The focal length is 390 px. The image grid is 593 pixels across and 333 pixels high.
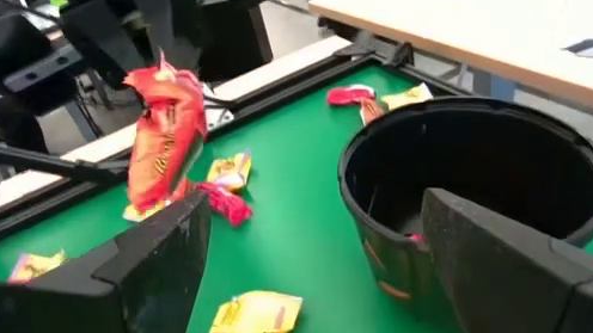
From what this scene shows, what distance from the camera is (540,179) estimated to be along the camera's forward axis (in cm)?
32.8

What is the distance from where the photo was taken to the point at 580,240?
8.73 inches

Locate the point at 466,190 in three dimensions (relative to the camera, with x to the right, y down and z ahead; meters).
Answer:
(0.167, 0.023, 0.391)

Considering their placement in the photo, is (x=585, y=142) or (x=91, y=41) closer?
(x=91, y=41)

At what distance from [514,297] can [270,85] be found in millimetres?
663

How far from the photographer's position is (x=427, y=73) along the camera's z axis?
62.3 cm

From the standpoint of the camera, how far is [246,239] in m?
0.456

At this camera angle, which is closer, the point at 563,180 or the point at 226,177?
the point at 563,180

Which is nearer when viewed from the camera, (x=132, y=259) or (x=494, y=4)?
(x=132, y=259)

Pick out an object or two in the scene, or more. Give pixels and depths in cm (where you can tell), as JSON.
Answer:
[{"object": "black bucket", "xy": [483, 196]}, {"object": "orange-wrapped candy", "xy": [160, 142], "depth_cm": 17.2}]

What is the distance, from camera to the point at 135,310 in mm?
66

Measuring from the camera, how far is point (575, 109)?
1.695 ft

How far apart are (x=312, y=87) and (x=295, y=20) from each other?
9.908ft

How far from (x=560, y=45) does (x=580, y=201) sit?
0.401 meters

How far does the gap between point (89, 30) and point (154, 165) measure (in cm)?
8.7

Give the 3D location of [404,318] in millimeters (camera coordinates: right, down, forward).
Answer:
(93, 131, 348)

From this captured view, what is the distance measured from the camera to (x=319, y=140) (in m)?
0.574

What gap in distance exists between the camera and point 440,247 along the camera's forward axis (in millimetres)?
97
